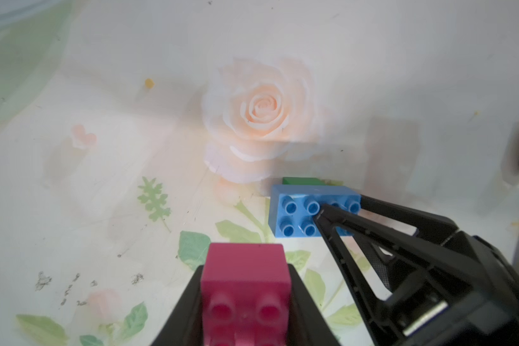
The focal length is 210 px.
Question: What's the depth to the pink cube-like studded brick?
Answer: 0.074 metres

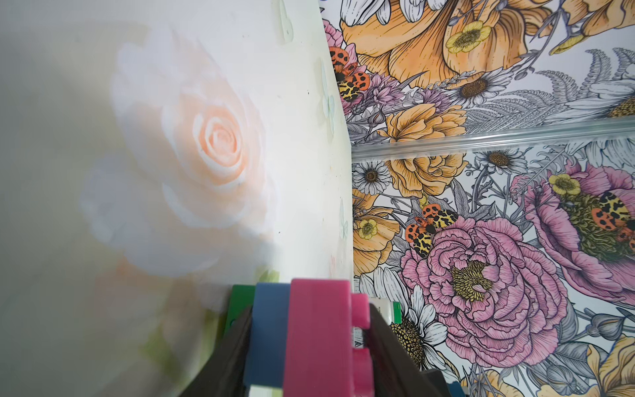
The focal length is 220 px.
Question: What's the depth to the small pink studded plastic brick?
Answer: 0.059 metres

